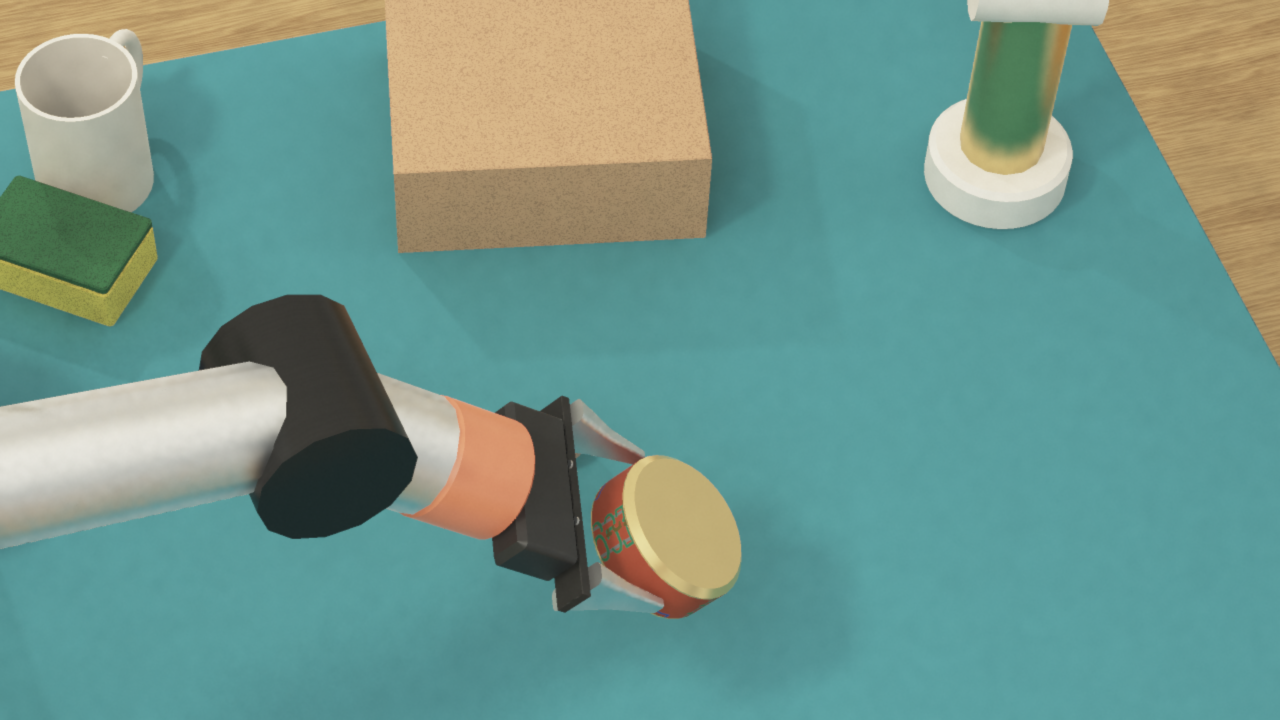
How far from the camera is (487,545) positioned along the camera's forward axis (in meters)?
1.605

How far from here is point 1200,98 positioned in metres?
2.821

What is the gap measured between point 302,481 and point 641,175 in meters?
0.490

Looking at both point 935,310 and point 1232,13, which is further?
point 1232,13

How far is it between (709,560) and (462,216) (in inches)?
14.65

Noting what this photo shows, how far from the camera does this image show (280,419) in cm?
126.4

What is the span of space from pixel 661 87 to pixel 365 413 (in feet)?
1.715

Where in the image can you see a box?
(545, 123)

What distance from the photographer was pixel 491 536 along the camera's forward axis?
4.489ft

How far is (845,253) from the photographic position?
1754mm

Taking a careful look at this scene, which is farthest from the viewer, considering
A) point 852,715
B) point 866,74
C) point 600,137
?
point 866,74

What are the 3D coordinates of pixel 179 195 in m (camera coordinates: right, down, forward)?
(-0.301, -0.108, 1.765)

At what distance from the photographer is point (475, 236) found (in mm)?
1734

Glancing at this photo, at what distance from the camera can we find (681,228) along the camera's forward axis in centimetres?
174.7

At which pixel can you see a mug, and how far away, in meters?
(92, 143), 1.689 meters

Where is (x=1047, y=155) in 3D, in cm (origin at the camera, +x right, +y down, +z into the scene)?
(26.7, -13.4, 176.6)

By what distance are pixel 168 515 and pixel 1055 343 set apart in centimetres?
56.5

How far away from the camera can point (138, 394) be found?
123.0 cm

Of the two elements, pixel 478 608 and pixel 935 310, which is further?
pixel 935 310
